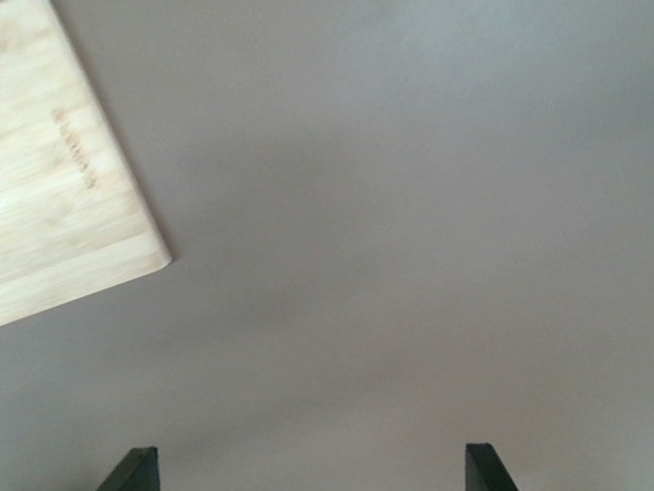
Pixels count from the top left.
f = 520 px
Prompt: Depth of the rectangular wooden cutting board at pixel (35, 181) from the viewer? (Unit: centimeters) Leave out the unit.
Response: 45.3

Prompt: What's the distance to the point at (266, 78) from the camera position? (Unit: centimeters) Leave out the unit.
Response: 44.0

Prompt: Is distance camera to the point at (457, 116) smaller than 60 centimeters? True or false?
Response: True.

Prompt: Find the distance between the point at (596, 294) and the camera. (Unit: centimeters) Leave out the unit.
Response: 48.3

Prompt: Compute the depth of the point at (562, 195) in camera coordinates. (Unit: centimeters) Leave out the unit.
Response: 45.9

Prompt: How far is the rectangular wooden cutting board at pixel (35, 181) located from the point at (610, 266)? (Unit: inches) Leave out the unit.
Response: 20.5

